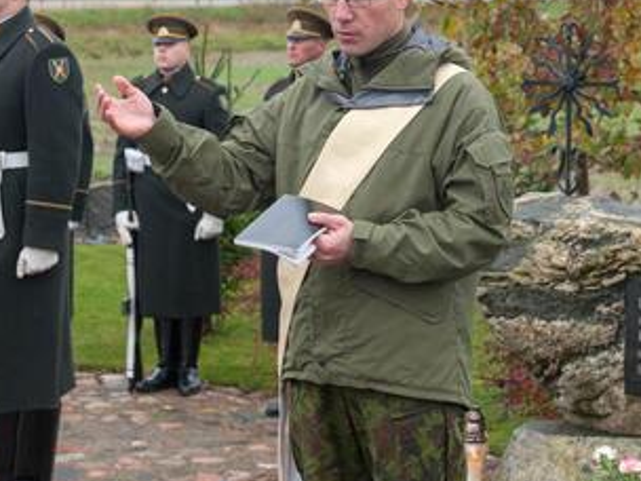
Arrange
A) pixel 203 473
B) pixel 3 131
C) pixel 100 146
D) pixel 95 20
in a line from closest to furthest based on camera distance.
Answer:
pixel 3 131 → pixel 203 473 → pixel 100 146 → pixel 95 20

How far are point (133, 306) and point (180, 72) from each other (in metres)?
1.42

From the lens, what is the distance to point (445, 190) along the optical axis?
3.81 metres

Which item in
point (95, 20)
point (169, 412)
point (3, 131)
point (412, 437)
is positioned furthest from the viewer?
point (95, 20)

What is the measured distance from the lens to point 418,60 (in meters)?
3.90

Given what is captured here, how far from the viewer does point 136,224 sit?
30.4ft

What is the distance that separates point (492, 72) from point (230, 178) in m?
3.67

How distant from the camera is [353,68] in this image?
13.1 ft

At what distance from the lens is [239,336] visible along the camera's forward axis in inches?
434

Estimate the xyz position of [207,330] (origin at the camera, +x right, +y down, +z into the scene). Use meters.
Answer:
(-0.80, 0.64, 11.04)

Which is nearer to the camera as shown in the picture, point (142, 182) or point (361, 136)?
point (361, 136)

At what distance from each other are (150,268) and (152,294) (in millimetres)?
151

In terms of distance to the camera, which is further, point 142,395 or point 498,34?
point 142,395

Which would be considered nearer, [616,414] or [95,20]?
[616,414]

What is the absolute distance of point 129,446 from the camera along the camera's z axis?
7.78 metres

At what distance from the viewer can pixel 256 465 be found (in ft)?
24.2

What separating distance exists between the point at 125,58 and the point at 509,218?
26577 millimetres

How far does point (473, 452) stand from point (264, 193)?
8.60 feet

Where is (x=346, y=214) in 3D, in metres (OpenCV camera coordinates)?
(0.06, -0.06, 3.82)

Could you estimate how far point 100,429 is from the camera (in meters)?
8.16

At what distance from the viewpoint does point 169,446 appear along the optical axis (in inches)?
306

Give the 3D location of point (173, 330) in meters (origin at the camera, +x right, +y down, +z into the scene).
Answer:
(-0.89, 0.54, 9.41)

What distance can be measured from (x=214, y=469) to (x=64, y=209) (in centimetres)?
181
